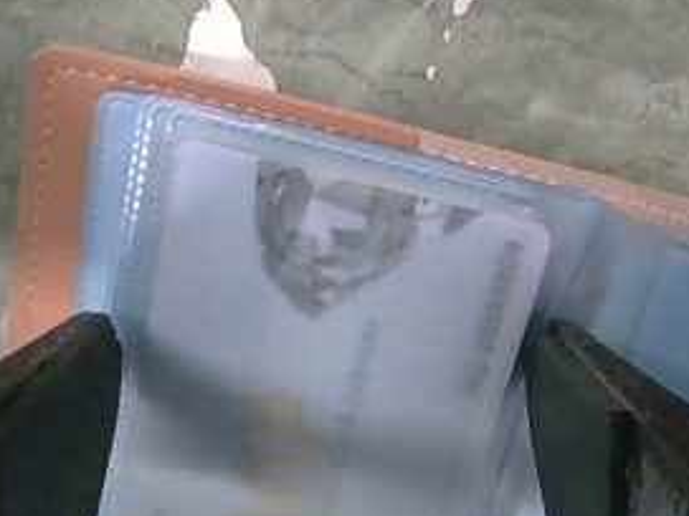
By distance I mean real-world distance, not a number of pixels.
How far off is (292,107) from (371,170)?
0.70 inches

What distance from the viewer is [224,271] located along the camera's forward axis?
0.145 m

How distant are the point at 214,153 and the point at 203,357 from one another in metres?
0.032

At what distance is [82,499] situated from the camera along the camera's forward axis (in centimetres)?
12.2

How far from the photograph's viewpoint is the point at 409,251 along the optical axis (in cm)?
14.0

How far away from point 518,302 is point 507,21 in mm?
40

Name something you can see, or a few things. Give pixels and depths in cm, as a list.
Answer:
- card holder [46,206]: 16.2 cm

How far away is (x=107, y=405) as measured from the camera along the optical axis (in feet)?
0.444

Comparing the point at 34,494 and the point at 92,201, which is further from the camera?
the point at 92,201

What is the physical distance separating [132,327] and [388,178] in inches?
1.82

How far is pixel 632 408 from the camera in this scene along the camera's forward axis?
103 mm

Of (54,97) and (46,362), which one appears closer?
(46,362)

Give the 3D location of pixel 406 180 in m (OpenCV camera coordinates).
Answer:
(0.009, -0.011, 0.138)

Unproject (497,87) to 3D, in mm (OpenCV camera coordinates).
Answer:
(22, -24, 141)

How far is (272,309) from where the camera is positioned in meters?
0.146

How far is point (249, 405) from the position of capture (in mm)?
153

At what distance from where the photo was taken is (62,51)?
0.496ft

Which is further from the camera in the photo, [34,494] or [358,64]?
[358,64]
